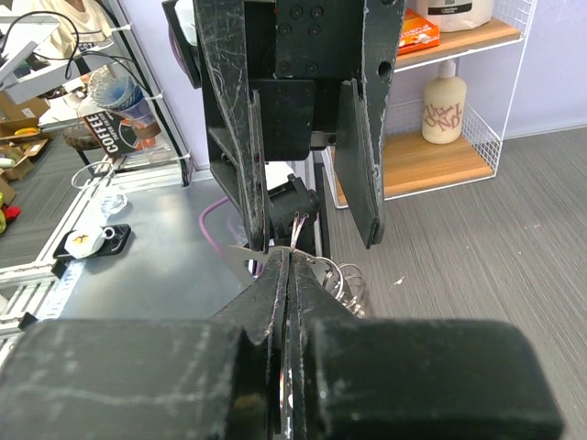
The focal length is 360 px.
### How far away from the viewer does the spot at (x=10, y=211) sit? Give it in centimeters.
It's roughly 233.5 cm from the lens.

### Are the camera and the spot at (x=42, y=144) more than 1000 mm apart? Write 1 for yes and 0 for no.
1

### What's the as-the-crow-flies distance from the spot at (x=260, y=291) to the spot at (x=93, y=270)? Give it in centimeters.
Somewhere around 69.3 cm.

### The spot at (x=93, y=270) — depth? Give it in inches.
The camera is 26.7 in from the spot at (x=93, y=270).

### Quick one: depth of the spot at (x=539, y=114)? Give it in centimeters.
75.3 cm, roughly.

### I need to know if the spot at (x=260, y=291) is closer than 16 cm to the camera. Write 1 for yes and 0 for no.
1

